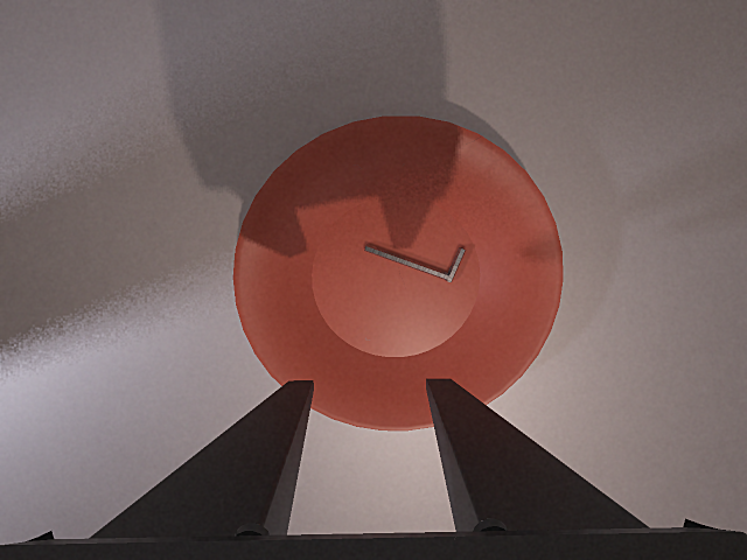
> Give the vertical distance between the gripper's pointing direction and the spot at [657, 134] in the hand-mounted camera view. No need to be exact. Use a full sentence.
According to the wrist camera, the spot at [657, 134] sits relative to the claw's center line at 8 centimeters up.
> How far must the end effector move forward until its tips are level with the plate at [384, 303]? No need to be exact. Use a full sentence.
Along where the gripper points, the separation between its tips and the plate is 6 centimeters.
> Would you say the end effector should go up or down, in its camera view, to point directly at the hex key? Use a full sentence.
In my own camera frame, to point at the hex key I have to go up.
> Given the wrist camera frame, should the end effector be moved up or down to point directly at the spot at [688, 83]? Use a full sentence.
As shown by the wrist cam, the gripper reaches the spot at [688, 83] in aim by moving up.
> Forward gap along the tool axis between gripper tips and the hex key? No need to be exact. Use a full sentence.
In the pointing direction, the distance still to close between the jaws and the hex key is 6 centimeters.
